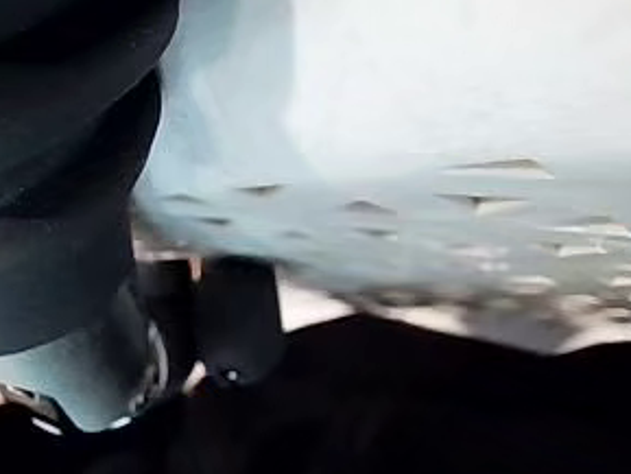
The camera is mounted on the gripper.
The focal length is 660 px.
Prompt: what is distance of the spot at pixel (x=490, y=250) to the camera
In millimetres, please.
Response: 110

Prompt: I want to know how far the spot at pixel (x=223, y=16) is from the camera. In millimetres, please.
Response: 70

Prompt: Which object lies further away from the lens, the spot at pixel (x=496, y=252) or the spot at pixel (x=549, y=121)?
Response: spot at pixel (x=496, y=252)

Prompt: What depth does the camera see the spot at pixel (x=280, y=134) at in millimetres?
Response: 76

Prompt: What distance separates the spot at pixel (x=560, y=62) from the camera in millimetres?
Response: 64

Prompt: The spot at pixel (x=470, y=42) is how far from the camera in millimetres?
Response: 66

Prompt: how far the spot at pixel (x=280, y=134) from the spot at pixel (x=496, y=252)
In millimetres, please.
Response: 51

